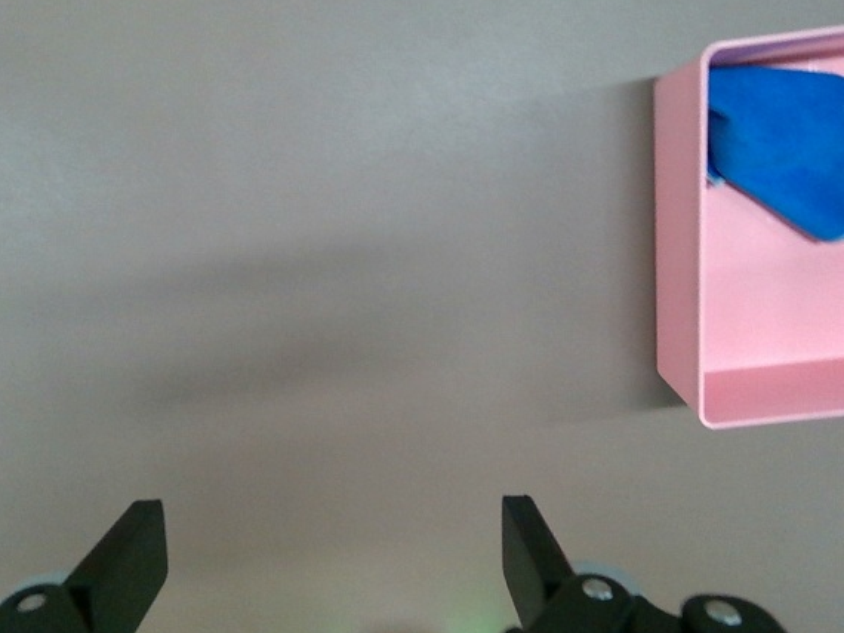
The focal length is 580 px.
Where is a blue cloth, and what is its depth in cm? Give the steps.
Position in the image: (776, 120)
Opposite edges: (776, 68), (776, 212)
Apparent span = 212 - 68 = 144 px
True span ≈ 13.1 cm
Depth = focal length * true span / apparent span = 580 * 13.1 / 144 = 52.8 cm
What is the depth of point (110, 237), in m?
0.57
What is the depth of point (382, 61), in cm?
52.8
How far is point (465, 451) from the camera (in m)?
0.62
